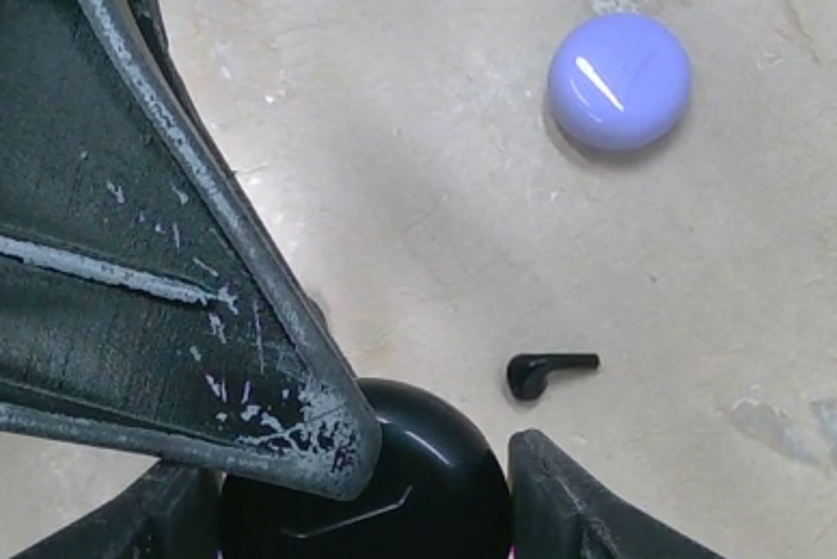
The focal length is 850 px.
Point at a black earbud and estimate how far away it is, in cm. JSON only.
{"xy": [529, 367], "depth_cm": 28.9}
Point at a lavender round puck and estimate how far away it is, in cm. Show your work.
Pixel: (622, 70)
Opposite edges: (549, 82), (689, 82)
Apparent size = 689 - 549 = 140 px
Physical size: about 4.8 cm
Distance = focal length * physical size / apparent size = 850 * 4.8 / 140 = 29.1 cm
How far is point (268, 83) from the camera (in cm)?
32.5
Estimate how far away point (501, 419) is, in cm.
29.8
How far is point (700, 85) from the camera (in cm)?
31.1
